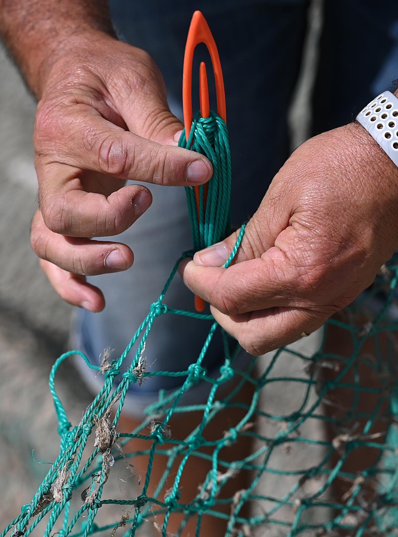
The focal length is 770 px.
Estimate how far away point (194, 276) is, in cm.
47.9
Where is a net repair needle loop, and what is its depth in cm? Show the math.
Position in the image: (191, 43)
Edge pixels: (200, 13), (200, 309)
Apparent span = 309 - 13 = 296 px
Actual span ~ 17.0 cm
Depth = focal length * actual span / apparent span = 770 * 17.0 / 296 = 44.2 cm
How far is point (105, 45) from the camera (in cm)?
51.3
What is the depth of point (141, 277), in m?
0.641
